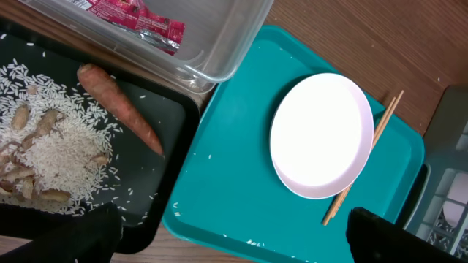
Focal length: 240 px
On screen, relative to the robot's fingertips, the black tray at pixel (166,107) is higher.
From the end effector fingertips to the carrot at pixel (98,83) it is 0.22 metres.
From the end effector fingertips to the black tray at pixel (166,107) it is 0.22 metres.
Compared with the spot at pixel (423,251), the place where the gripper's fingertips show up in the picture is higher.
